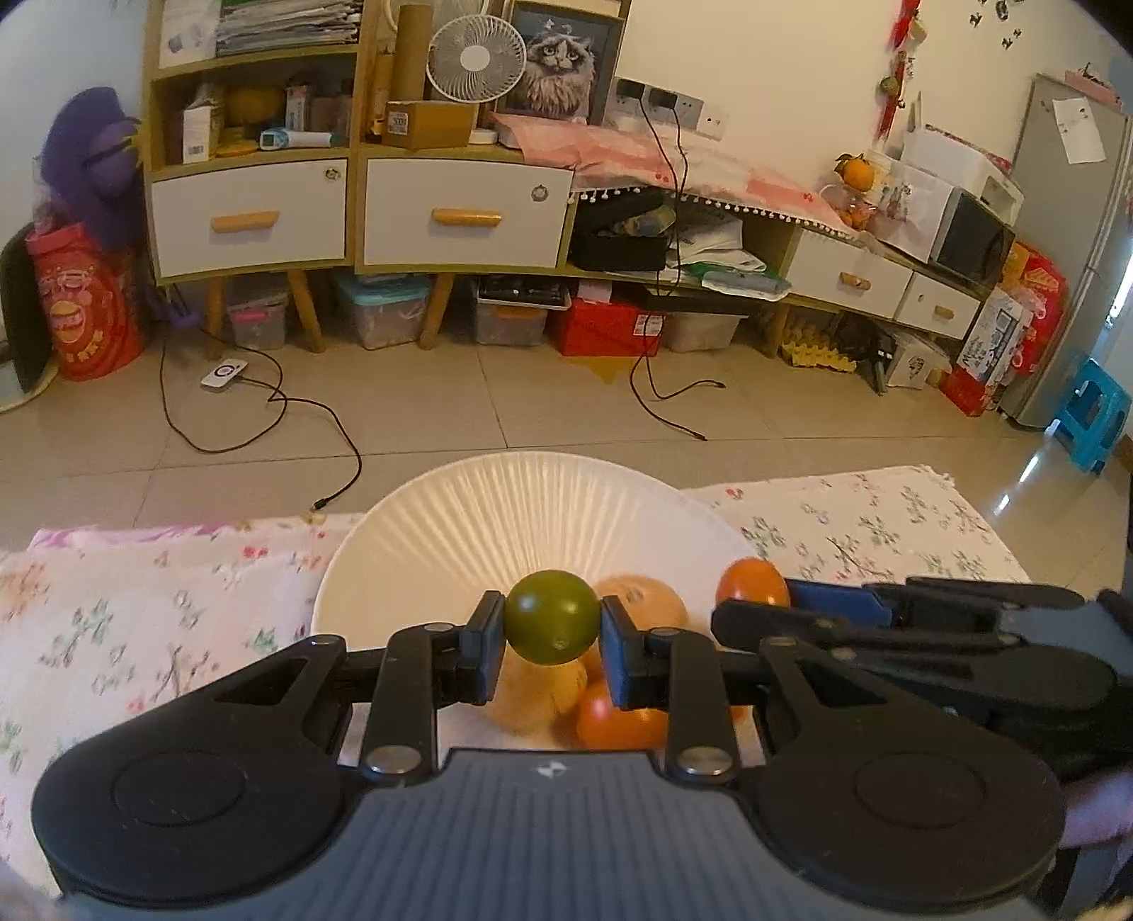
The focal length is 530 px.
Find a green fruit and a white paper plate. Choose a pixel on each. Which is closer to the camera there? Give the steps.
Green fruit: pixel (552, 615), depth ~ 14.0 cm
White paper plate: pixel (462, 532), depth ~ 24.9 cm
Depths: 14.0 < 24.9
Closer: green fruit
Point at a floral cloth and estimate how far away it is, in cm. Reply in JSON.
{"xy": [112, 621], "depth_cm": 19.1}
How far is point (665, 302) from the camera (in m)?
1.06
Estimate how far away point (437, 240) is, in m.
0.85
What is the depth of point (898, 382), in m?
1.38
